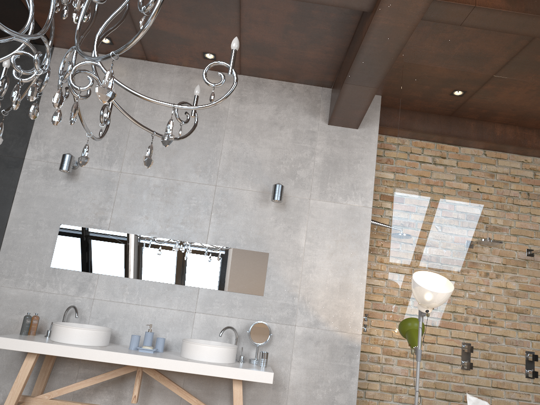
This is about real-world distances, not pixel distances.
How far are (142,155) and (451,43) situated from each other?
2767 mm

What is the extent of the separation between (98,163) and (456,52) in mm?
3193

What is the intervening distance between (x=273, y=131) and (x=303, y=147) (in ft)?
1.04

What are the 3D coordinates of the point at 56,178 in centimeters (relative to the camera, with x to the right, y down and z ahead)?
(-191, -21, 418)

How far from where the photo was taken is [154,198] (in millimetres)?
4190

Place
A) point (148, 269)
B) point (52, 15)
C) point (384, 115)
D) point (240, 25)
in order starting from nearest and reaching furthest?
point (52, 15) < point (240, 25) < point (148, 269) < point (384, 115)

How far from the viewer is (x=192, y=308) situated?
399 centimetres

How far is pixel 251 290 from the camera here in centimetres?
405

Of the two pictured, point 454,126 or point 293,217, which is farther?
point 293,217

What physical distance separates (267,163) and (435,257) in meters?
1.68

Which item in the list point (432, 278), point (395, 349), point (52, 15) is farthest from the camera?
point (395, 349)

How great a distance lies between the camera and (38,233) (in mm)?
4060

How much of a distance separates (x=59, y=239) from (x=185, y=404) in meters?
1.76

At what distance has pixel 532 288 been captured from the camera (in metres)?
3.57

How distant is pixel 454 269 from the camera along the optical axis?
3.56m

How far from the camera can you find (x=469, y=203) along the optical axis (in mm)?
3688

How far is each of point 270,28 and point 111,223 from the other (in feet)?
7.03

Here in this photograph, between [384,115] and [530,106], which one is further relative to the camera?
[384,115]

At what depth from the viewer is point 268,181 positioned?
14.1ft

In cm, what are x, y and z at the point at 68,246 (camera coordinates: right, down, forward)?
(-174, 38, 404)

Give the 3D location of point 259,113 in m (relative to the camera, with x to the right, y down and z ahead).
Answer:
(-0.10, -0.85, 4.43)

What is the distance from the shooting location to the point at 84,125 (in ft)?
7.68

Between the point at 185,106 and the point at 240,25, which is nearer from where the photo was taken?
the point at 185,106
